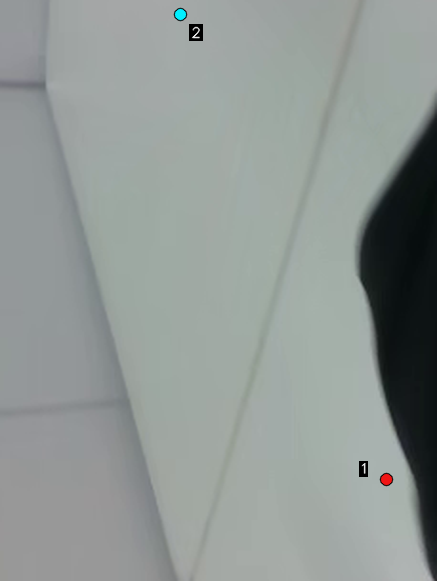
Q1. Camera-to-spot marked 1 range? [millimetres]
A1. 460

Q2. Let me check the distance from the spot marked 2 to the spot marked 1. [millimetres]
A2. 366

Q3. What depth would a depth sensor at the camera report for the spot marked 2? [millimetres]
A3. 717

